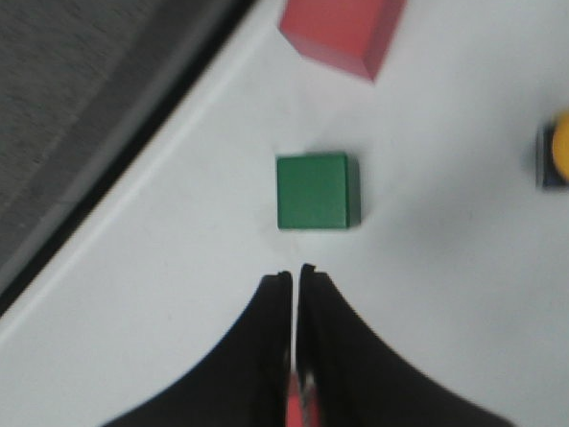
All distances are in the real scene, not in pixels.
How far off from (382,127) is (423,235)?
82 mm

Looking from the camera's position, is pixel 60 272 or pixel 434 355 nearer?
pixel 434 355

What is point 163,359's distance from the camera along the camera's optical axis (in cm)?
39.9

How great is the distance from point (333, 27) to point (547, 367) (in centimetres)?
25.4

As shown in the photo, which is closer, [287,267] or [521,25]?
[521,25]

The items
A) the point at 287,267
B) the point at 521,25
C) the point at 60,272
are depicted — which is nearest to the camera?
the point at 521,25

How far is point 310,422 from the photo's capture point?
0.089 meters

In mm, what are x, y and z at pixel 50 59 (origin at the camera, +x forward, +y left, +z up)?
(318, 158, 104)

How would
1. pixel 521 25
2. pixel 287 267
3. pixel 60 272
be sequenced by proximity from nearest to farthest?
pixel 521 25
pixel 287 267
pixel 60 272

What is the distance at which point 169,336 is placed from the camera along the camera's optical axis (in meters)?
0.398

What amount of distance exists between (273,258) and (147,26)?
18.6 centimetres

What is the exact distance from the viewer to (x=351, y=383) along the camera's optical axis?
67mm

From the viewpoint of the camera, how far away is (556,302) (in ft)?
0.985

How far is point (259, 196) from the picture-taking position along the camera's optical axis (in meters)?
0.369

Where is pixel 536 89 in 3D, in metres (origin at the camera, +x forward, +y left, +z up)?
(0.303, -0.164, 0.080)

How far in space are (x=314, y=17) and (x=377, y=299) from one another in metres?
0.197

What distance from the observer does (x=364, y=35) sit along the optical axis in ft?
0.924

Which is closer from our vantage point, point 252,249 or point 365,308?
point 365,308

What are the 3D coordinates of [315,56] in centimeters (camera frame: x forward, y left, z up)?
(33.2, -2.2, 11.2)

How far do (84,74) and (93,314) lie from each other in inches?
8.52

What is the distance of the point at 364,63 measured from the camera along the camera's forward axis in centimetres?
29.4

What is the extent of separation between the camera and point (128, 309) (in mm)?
411

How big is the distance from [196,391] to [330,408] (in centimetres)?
1.8
